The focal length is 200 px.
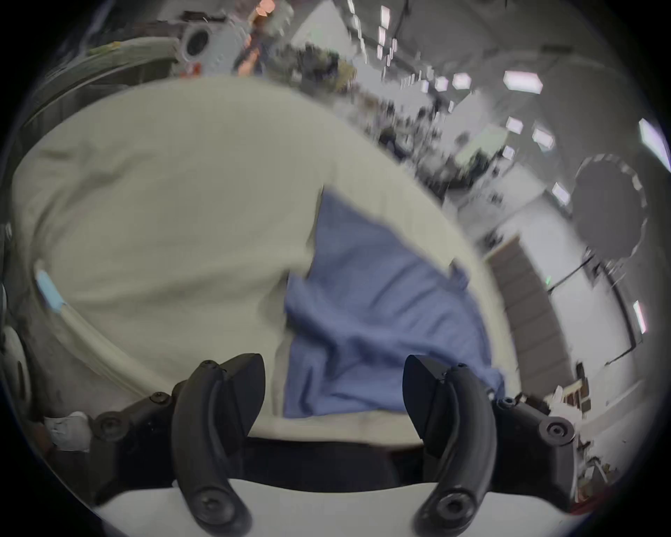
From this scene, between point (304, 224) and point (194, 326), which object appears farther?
point (304, 224)

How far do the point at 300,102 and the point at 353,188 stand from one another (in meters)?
0.585

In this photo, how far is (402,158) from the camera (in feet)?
11.347

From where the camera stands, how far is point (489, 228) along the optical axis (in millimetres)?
2400

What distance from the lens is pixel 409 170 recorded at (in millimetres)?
3117

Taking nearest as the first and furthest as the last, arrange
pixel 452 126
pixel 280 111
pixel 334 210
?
1. pixel 334 210
2. pixel 280 111
3. pixel 452 126

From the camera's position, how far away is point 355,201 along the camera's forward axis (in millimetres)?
399

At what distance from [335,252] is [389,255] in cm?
12.0

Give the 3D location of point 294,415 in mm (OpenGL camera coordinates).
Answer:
(-37, -132, -146)

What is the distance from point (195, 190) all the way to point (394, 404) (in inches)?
14.14

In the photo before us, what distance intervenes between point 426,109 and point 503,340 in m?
4.033

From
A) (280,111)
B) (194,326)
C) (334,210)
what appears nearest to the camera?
(194,326)

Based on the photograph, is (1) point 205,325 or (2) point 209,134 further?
(2) point 209,134

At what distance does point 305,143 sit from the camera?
16.54 inches

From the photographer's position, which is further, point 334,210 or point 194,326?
point 334,210

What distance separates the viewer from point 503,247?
1162 millimetres

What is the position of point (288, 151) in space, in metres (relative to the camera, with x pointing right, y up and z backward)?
(-0.095, 0.238, -0.351)

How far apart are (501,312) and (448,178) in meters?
2.166

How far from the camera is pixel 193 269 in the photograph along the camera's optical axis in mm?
150

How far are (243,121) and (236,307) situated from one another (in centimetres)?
40.3

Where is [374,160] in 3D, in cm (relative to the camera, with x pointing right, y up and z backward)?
(15.3, 43.2, -70.2)

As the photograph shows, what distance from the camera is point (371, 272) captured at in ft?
0.972

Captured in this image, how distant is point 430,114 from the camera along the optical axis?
273.7cm
